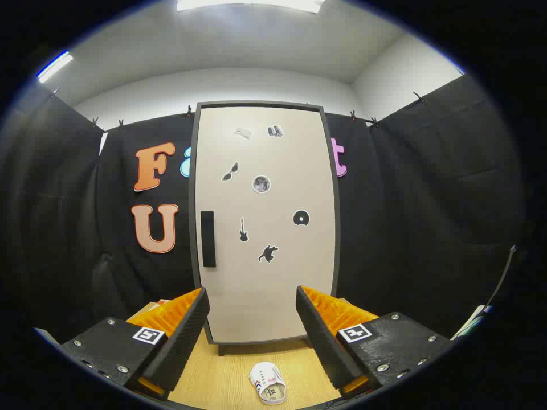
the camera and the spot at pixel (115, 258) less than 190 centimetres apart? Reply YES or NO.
YES

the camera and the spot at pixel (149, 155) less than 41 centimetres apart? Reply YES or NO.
NO

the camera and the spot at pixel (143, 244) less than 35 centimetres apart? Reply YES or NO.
NO

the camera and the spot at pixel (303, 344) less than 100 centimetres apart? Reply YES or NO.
YES

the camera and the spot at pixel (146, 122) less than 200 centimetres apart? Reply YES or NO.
YES

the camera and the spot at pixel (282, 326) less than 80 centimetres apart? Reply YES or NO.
YES

